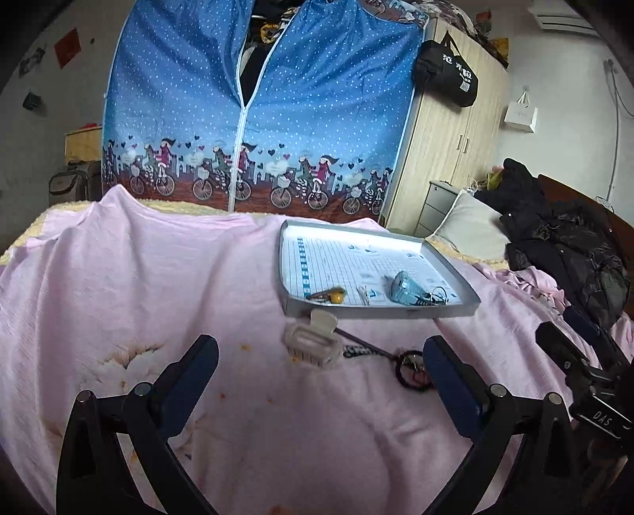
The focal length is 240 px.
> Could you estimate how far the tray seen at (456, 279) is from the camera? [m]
0.45
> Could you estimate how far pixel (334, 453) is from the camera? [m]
0.15
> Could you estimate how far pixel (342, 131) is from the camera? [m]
0.95
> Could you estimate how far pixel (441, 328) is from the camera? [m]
0.34
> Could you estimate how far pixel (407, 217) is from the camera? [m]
1.34
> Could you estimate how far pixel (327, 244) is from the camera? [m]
0.50
